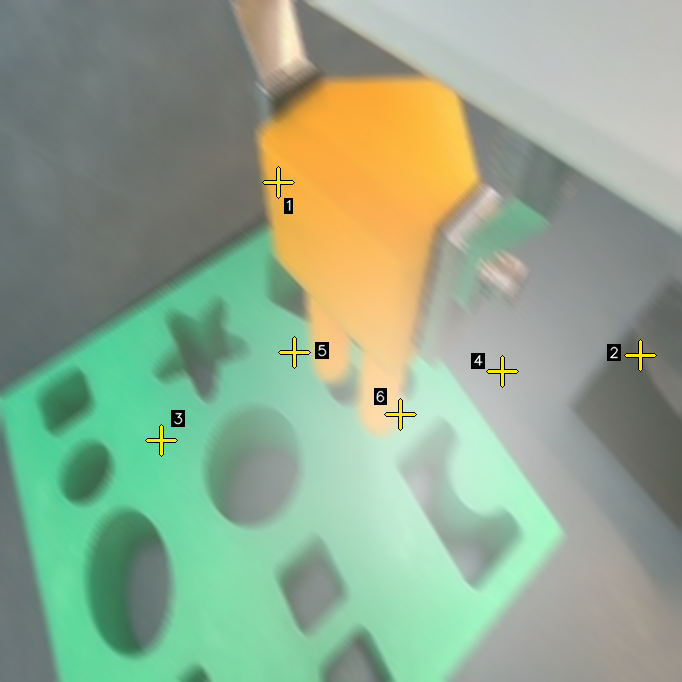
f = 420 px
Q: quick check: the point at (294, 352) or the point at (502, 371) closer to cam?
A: The point at (294, 352)
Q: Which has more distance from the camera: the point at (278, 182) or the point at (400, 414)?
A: The point at (400, 414)
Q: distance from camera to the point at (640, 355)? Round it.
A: 0.24 metres
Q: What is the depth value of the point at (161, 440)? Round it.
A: 0.23 metres
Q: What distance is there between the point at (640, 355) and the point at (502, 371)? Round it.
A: 0.09 metres
